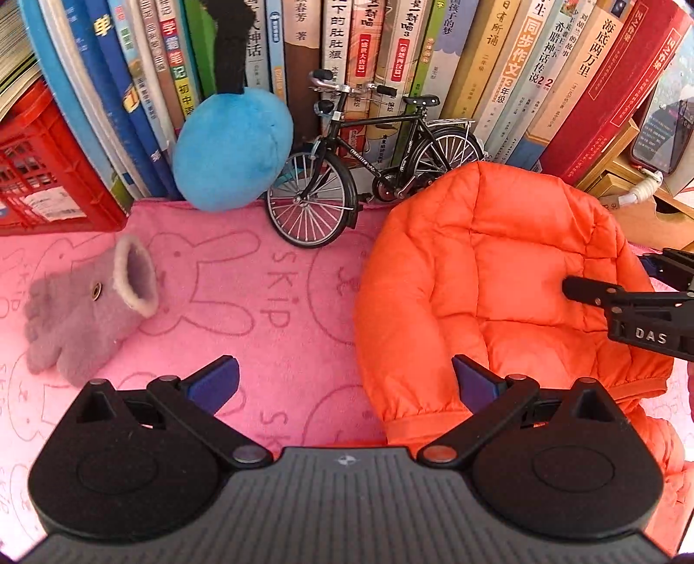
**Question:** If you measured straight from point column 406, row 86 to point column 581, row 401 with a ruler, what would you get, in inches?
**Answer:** I get 8.3 inches.

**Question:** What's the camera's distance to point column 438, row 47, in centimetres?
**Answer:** About 17.3 centimetres from the camera.

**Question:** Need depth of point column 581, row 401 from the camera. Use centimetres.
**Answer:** About 7.2 centimetres from the camera.

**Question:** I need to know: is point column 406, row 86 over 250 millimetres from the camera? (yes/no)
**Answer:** no

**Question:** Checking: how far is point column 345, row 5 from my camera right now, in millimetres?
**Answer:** I'd say 138 millimetres.

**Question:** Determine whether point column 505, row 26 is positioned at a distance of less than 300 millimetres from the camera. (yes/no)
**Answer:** yes

